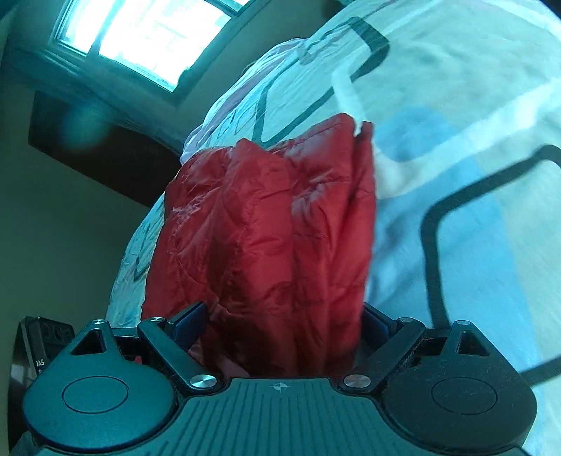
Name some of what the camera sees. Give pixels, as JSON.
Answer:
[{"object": "window", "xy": [147, 31]}]

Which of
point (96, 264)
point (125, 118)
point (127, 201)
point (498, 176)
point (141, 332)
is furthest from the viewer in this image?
point (127, 201)

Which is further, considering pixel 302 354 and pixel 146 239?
pixel 146 239

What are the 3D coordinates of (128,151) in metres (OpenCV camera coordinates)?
(-1.390, -0.820, 1.972)

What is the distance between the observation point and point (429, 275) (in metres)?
0.120

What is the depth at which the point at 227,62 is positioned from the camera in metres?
1.518

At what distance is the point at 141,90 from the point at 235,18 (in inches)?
36.60

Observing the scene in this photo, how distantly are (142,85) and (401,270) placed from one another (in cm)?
226.4

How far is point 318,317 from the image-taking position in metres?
0.106

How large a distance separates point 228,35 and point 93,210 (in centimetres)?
199.4

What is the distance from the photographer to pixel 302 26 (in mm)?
1289

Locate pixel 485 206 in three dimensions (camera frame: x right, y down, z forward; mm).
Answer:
(106, -19, 106)

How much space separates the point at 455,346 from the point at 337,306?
0.056 meters

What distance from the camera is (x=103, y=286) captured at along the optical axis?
76.44 inches

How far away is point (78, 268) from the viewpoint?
180.9 cm

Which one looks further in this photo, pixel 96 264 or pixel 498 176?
pixel 96 264

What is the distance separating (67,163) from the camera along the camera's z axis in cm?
193.7

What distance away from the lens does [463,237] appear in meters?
0.112
